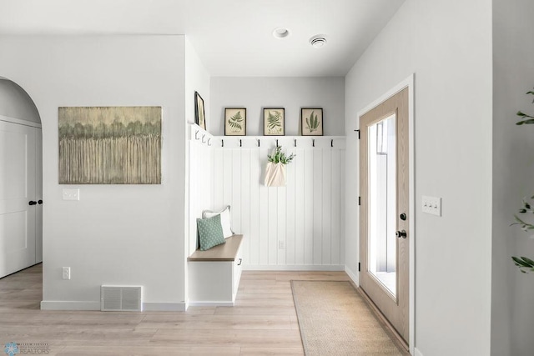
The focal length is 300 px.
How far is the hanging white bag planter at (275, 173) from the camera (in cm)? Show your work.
Opposite edges: (275, 163), (275, 187)
Real size ≈ 30.2 cm
Size in pixels = 187 − 163 = 24 px
Depth = focal length × real size / size in pixels = 300 × 30.2 / 24 = 377.5 cm
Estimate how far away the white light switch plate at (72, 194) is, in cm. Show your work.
Opposite edges: (62, 194), (80, 194)
Real size ≈ 17.0 cm
Size in pixels = 80 − 62 = 18 px
Depth = focal length × real size / size in pixels = 300 × 17.0 / 18 = 283.3 cm
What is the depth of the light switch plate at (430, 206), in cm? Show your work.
Opposite edges: (432, 196), (432, 214)
Real size ≈ 11.4 cm
Size in pixels = 214 − 196 = 18 px
Depth = focal length × real size / size in pixels = 300 × 11.4 / 18 = 190.0 cm
